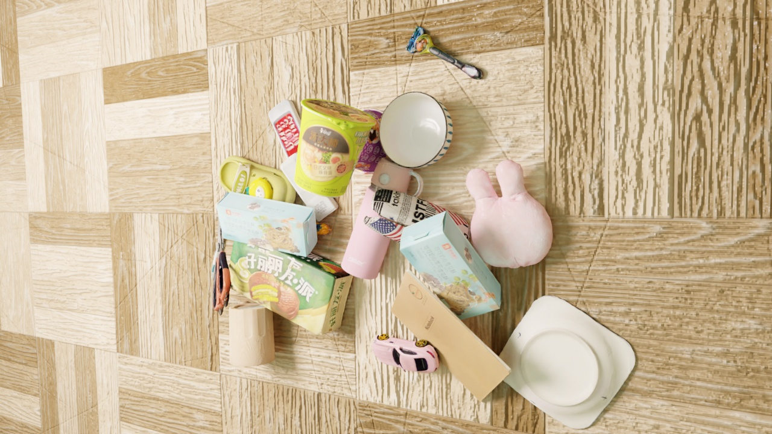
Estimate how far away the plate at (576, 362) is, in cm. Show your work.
Opposite edges: (514, 329), (614, 396)
Real size across the line of sight ~ 17.5 cm
Size in pixels = sqrt((614 - 514)**2 + (396 - 329)**2) = 120 px
Focal length ~ 550 px
Distance from the camera = focal length * real size / size in pixels = 550 * 17.5 / 120 = 80.2 cm
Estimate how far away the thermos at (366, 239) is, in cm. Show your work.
Opposite edges: (405, 167), (350, 275)
Real size across the line of sight ~ 19.8 cm
Size in pixels = sqrt((405 - 350)**2 + (275 - 167)**2) = 121 px
Distance from the camera = focal length * real size / size in pixels = 550 * 19.8 / 121 = 90.0 cm
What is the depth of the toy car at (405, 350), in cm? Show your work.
Opposite edges: (372, 348), (439, 359)
Real size across the line of sight ~ 11.2 cm
Size in pixels = sqrt((439 - 372)**2 + (359 - 348)**2) = 68 px
Distance from the camera = focal length * real size / size in pixels = 550 * 11.2 / 68 = 90.6 cm
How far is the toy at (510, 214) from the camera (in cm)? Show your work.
Opposite edges: (510, 160), (510, 268)
Real size across the line of sight ~ 16.0 cm
Size in pixels = 268 - 160 = 108 px
Distance from the camera = focal length * real size / size in pixels = 550 * 16.0 / 108 = 81.5 cm
